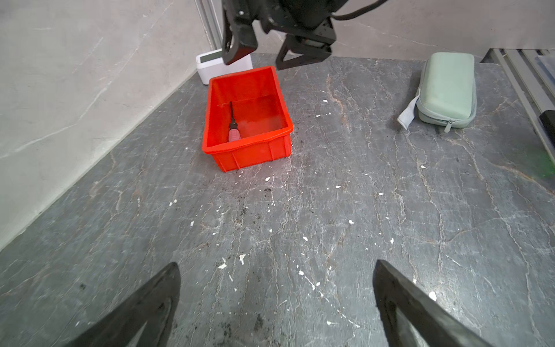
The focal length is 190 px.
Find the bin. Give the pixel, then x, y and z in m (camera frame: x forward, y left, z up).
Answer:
(255, 152), at (0.302, 0.034, 0.022)

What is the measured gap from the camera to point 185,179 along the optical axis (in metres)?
0.332

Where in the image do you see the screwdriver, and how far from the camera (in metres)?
[233, 129], 0.380 metres

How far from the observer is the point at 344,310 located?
0.642 ft

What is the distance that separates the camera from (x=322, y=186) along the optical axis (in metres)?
0.286

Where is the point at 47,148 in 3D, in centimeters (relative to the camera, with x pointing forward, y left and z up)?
(34.2, 40.6, 3.0)

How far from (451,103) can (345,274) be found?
29.6 centimetres

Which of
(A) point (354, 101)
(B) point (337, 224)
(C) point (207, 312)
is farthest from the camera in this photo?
(A) point (354, 101)

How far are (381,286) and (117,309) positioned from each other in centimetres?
10.5

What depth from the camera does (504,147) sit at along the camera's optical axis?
28.3 cm

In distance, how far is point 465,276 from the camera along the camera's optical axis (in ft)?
0.653

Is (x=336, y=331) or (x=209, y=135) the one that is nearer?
(x=336, y=331)

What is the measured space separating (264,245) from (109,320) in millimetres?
193

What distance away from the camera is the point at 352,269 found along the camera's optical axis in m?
0.217

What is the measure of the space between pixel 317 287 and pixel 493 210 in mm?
230

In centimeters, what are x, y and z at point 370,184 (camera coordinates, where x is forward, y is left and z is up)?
(27.7, -13.3, -2.3)

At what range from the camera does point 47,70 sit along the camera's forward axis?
0.329m

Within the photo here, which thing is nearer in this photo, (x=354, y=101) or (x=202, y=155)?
(x=202, y=155)

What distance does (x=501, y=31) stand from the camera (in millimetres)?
411
